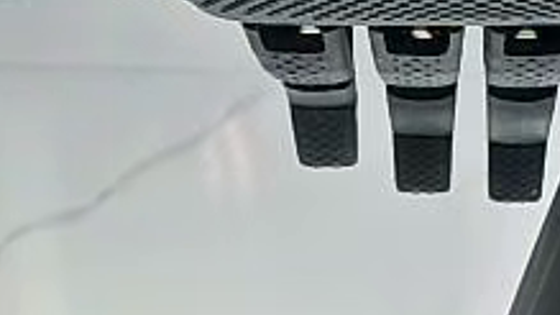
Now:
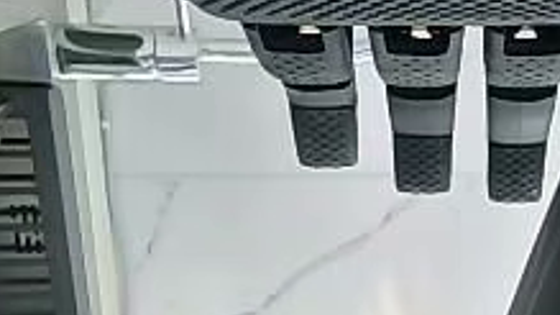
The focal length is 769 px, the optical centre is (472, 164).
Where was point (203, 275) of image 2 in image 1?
[28, 171]
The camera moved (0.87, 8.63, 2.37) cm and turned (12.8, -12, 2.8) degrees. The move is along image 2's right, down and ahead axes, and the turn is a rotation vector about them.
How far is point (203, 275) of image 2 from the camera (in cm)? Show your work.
Same point in image 1: (28, 171)
Lens distortion: small
With the camera's turn undone = (28, 171) rotated by (-12.8, 12, -2.8) degrees = (218, 355)
Shift in y = 355 − 275 = 80 px
Pixels from centre = 355 − 164 = 191 px
Depth = (focal length × move down − pixels from centre × move ahead) / shift = (769 × 8.63 − 191 × 2.37) / 80 = (6636.47 − 452.67) / 80 = 6183.8 / 80 = 77.3 cm
